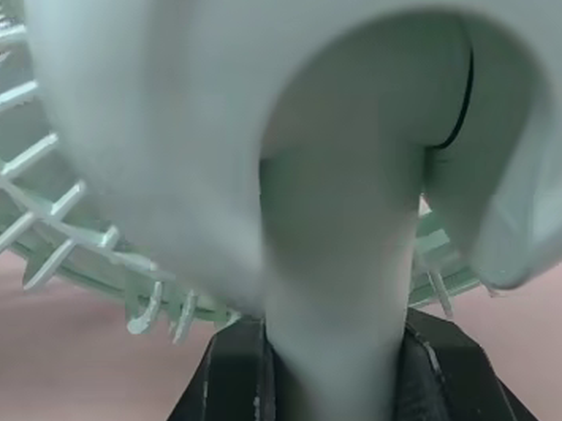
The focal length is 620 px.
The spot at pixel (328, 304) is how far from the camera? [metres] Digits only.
0.070
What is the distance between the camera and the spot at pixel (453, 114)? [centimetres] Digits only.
6.1
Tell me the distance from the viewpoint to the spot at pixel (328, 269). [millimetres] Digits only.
67
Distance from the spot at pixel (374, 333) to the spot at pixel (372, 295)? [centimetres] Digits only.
0.6
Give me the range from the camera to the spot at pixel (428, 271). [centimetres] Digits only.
9.2
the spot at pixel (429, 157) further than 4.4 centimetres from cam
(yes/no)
Yes.
